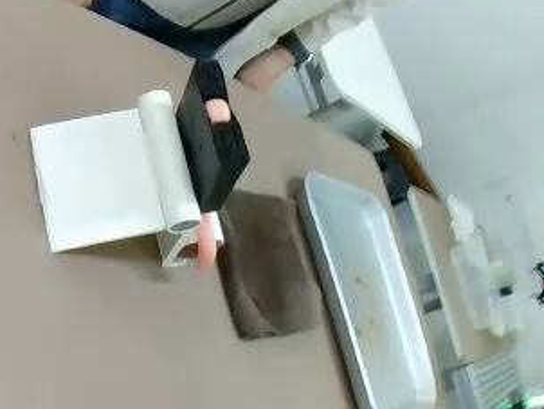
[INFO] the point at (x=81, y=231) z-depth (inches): 18.0
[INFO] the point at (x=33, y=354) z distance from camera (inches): 15.7
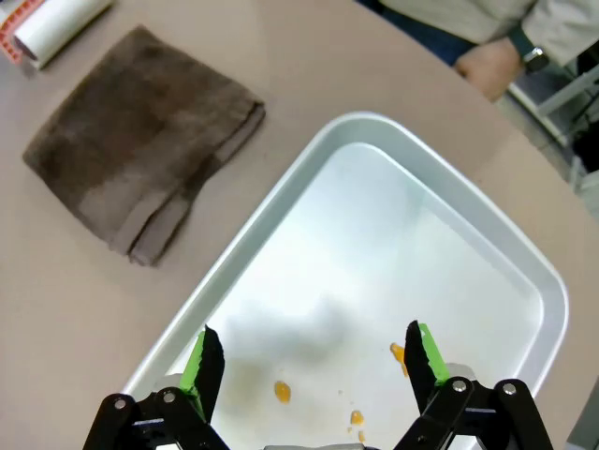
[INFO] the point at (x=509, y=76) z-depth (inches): 13.2
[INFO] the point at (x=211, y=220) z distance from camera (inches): 9.8
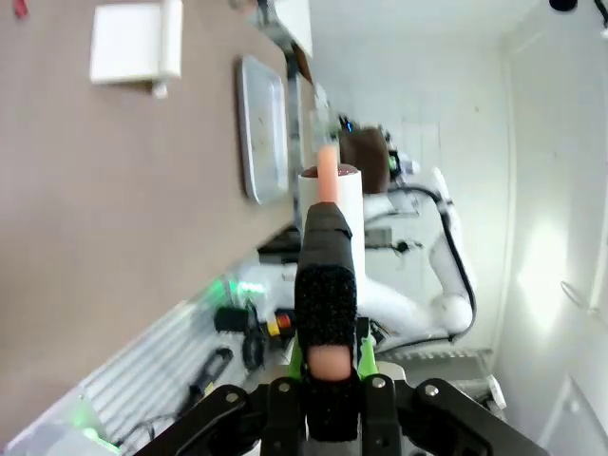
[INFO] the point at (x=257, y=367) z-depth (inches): 45.2
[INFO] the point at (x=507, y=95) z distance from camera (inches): 129.3
